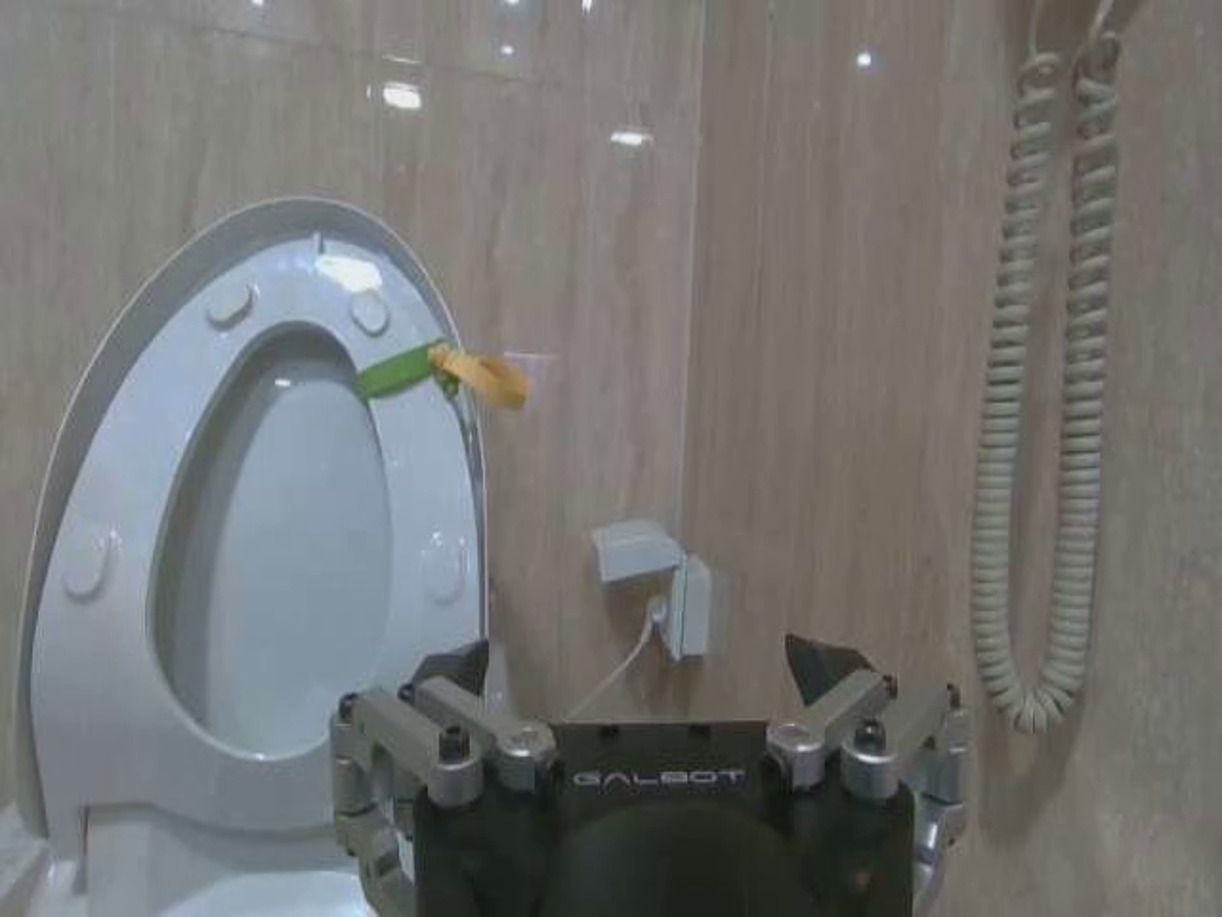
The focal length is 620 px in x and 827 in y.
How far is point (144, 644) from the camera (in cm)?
51.9
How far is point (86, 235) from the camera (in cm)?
79.8
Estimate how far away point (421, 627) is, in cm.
56.1
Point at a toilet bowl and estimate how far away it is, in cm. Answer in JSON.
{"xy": [256, 553], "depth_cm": 60.6}
